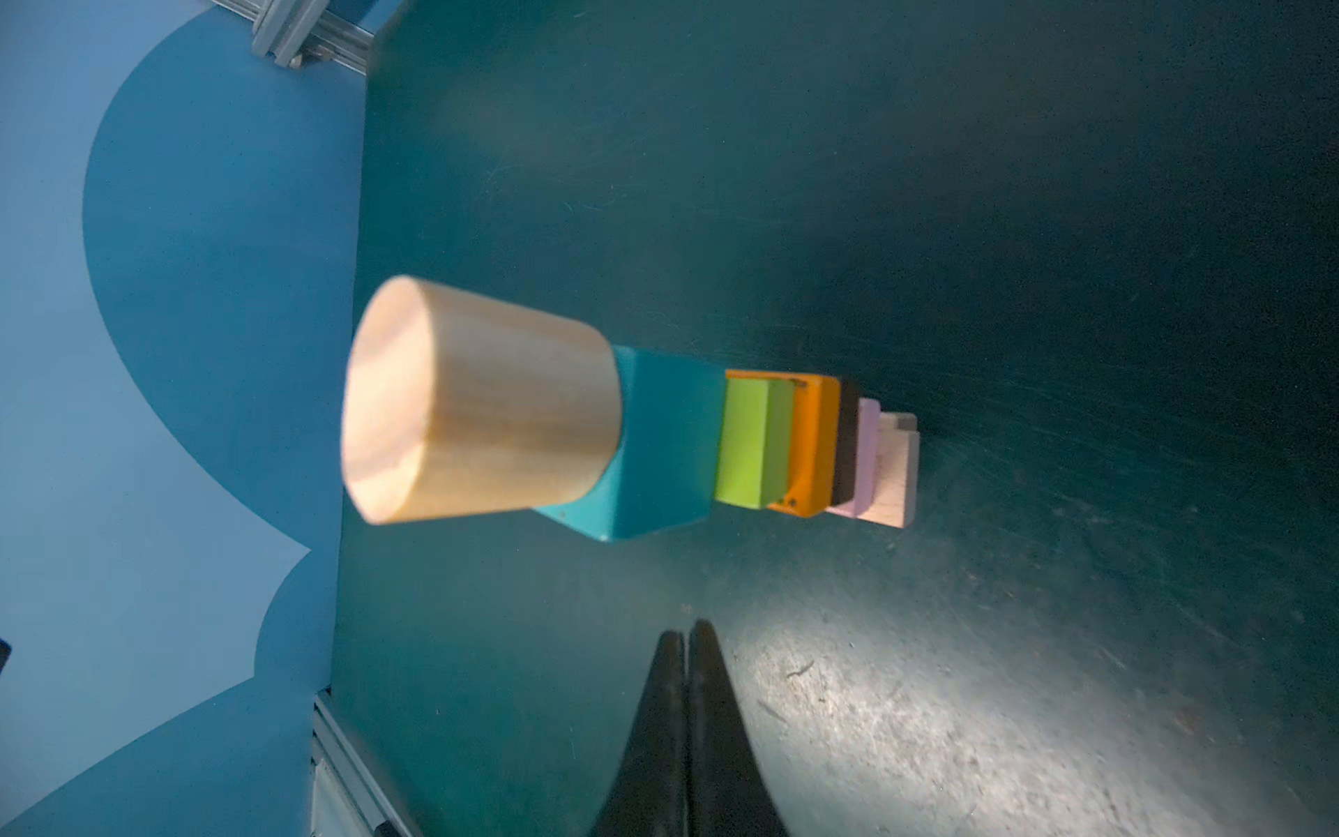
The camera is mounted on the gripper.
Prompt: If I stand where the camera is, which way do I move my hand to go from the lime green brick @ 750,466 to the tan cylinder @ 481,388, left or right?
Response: Left

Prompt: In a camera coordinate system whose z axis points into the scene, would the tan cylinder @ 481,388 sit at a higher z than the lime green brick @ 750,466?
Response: No

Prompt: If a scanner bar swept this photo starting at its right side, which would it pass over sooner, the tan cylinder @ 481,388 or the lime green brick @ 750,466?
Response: The lime green brick

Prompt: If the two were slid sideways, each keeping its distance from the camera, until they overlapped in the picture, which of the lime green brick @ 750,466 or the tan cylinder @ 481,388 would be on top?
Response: The tan cylinder

